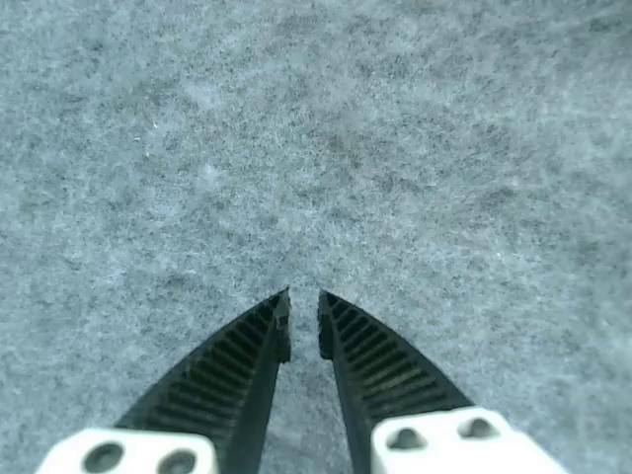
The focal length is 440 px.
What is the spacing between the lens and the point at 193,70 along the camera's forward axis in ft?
0.468

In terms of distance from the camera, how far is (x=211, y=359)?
9.7 cm

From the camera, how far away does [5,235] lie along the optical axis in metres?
0.146

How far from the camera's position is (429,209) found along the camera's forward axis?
0.133 meters

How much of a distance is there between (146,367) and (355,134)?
9.6 cm

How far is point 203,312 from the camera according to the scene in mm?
136

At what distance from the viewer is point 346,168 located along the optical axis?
13.6 cm

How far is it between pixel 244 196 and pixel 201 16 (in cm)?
6.0

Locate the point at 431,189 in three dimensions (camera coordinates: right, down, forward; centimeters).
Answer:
(3.4, -1.5, 13.3)

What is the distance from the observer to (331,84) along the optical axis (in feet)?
0.449

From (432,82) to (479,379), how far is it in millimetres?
88

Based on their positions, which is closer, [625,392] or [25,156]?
[625,392]

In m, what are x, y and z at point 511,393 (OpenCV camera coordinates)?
(0.055, 0.044, 0.126)

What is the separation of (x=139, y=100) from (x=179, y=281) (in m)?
0.060

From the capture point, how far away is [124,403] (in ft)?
0.449

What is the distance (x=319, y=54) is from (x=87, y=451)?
0.118 m

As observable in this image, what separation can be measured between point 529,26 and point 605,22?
0.071ft

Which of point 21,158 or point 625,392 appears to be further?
point 21,158

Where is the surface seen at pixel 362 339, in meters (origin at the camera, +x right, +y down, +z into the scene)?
(0.011, 0.024, 0.106)

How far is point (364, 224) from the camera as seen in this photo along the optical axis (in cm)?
13.4
